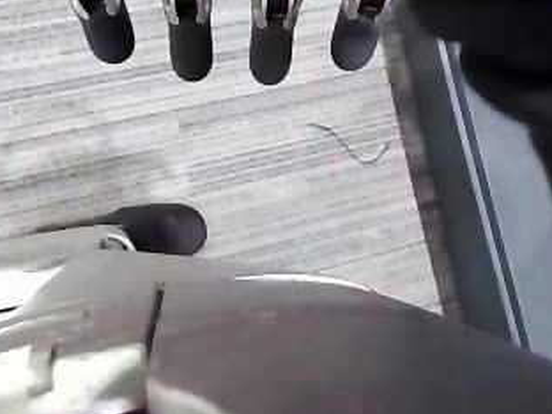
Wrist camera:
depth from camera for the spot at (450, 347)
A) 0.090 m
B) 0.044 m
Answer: A
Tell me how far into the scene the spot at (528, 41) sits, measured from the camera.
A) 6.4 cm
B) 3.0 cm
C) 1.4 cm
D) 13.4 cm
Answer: A
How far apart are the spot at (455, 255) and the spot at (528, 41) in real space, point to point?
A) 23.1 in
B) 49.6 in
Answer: A
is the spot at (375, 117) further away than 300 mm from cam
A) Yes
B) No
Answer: A
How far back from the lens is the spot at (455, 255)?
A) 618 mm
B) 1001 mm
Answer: A
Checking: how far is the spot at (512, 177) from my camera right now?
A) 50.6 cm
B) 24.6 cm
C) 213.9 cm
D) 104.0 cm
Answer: A
